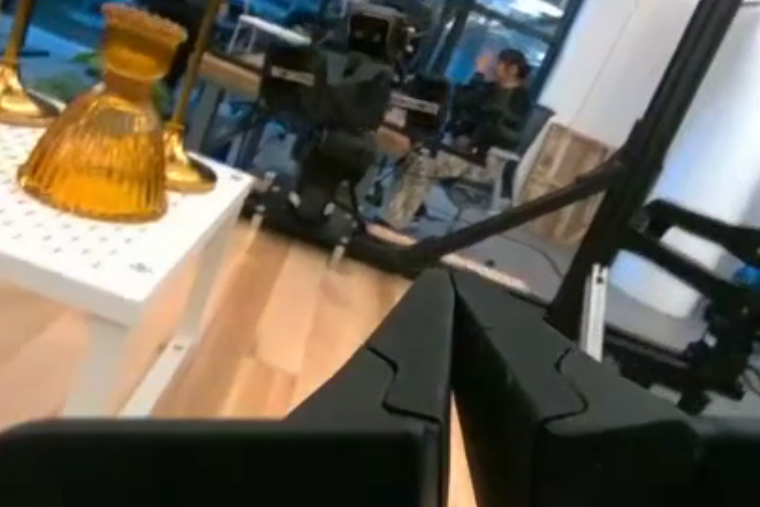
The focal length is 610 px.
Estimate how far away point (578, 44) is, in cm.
334.1
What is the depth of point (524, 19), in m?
3.36
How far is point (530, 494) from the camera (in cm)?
6.3
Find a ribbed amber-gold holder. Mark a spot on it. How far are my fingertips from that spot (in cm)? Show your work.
Where the fingertips would meet: pixel (453, 301), depth ~ 11.0 cm
Ribbed amber-gold holder: pixel (89, 171), depth ~ 26.5 cm
Forward = object depth - fingertip depth = 26.5 - 11.0 = 15.5 cm
Right of the fingertips ~ -14.5 cm
Down from the fingertips ~ -2.9 cm
Distance = sqrt(forward**2 + right**2 + down**2) = sqrt(15.5**2 + (-14.5)**2 + (-2.9)**2) = 21.4 cm
